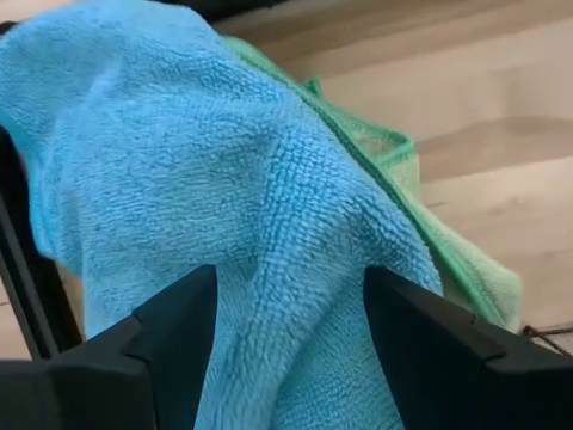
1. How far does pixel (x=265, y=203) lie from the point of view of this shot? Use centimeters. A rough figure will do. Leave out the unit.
11
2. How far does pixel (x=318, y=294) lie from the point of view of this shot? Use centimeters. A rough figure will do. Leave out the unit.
11
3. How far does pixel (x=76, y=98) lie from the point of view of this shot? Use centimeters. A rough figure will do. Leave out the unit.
15
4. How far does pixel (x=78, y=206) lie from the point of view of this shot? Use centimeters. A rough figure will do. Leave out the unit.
14
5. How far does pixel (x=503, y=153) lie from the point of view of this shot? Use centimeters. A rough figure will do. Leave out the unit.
19
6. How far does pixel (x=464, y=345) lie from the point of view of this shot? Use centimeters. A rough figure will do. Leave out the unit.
7
